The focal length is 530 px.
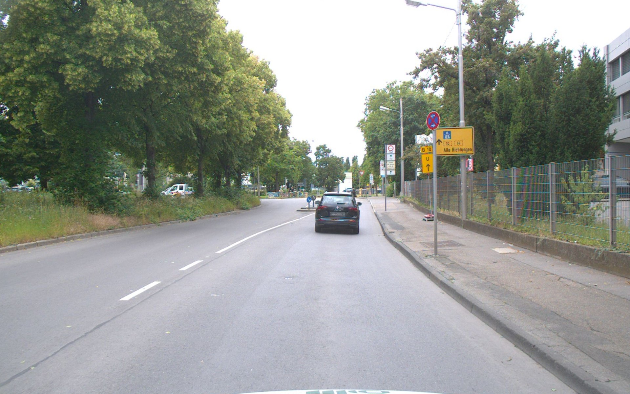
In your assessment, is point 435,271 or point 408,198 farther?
point 408,198

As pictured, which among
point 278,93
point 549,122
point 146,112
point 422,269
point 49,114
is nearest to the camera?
point 422,269

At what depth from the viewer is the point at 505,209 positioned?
15.3 m

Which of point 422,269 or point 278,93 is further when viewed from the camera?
point 278,93

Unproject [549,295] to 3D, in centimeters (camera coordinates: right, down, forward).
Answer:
(318, 134, 735)

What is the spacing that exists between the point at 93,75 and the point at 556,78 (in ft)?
48.9

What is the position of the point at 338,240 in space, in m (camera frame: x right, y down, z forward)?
(0.62, 1.52, 18.26)

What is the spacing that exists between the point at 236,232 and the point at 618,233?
1382 centimetres

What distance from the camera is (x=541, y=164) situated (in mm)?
14622

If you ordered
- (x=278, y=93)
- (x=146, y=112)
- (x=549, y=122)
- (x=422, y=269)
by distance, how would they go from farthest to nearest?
(x=278, y=93) > (x=146, y=112) > (x=549, y=122) > (x=422, y=269)

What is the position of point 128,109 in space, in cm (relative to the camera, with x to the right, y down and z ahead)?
(-862, -361, 2386)

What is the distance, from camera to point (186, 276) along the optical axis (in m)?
9.50

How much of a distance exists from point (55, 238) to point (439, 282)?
1129 cm

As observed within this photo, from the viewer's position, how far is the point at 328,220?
20525 mm

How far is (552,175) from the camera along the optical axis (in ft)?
38.8

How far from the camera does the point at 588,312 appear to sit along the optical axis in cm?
630

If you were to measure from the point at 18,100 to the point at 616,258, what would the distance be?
1804cm

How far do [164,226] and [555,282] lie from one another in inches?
730

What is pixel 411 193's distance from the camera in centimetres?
4158

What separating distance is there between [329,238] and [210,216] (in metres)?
14.9

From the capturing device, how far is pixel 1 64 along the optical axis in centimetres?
1817

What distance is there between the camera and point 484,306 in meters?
7.05

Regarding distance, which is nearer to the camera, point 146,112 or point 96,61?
point 96,61
